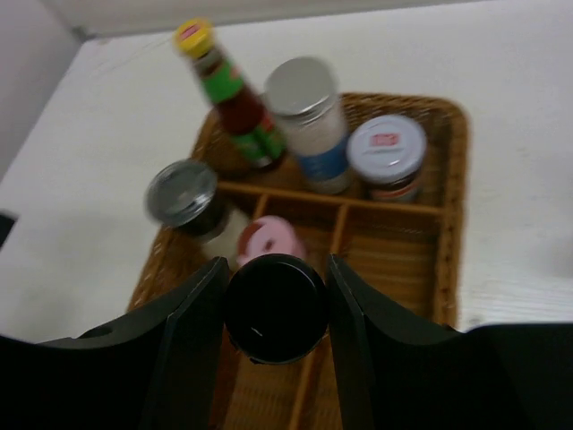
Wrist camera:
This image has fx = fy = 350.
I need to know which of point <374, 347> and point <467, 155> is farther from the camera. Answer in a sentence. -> Point <467, 155> is further away.
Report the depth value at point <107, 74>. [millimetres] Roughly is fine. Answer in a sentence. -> I'd estimate 633 mm.
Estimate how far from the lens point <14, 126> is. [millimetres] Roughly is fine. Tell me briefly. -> Estimated at 663 mm.
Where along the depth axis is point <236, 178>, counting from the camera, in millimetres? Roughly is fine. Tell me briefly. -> Somewhere near 445 mm.
